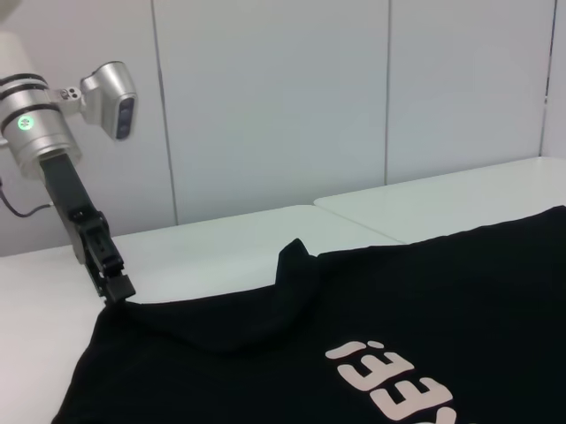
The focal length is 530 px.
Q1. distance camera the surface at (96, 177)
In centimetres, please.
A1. 82.0 centimetres

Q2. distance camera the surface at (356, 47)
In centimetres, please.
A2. 94.2 centimetres

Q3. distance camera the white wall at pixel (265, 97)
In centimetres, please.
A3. 89.7 centimetres

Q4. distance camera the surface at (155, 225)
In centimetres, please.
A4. 87.2 centimetres

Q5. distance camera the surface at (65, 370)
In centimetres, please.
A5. 45.1 centimetres

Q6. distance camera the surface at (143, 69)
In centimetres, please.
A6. 80.9 centimetres

